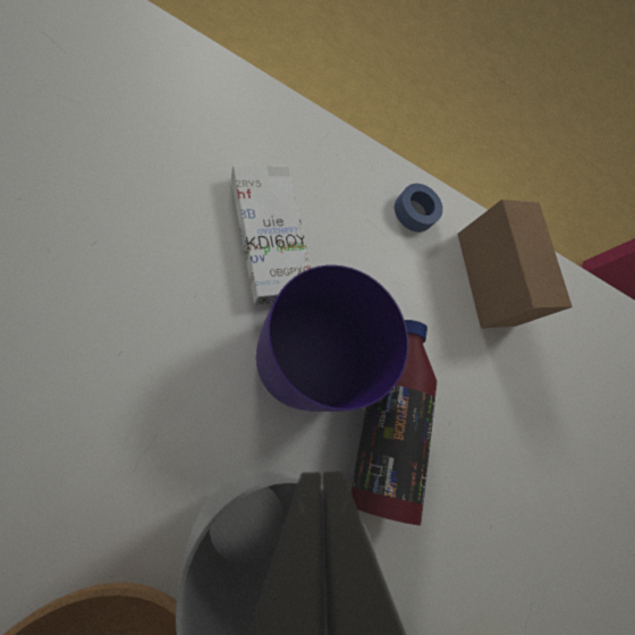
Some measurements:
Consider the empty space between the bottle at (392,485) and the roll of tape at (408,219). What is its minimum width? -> ~5 in
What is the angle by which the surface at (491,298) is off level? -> ~90 degrees
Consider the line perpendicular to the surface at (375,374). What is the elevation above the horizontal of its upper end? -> ~3 degrees
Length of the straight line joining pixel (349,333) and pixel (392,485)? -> ~5 in
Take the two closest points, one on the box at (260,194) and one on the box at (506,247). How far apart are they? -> ~8 in
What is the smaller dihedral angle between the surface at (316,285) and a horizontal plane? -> ~88 degrees
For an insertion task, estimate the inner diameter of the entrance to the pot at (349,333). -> ~4 in
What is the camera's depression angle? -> ~66 degrees
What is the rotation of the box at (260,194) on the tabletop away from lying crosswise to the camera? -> ~77 degrees
